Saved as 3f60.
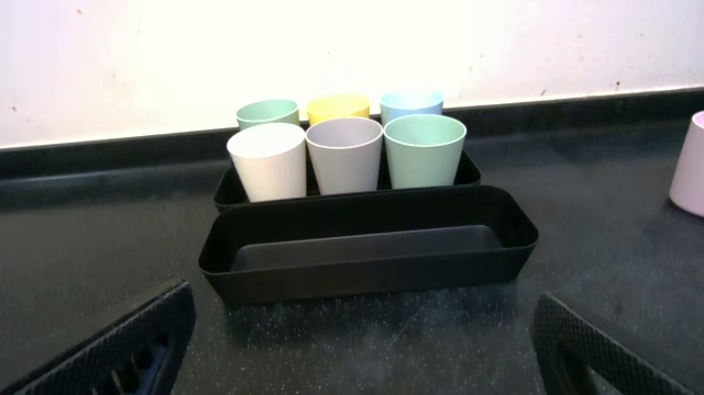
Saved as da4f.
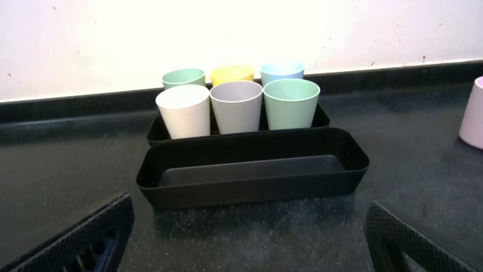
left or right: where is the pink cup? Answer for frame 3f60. right
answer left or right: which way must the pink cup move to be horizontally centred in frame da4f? left
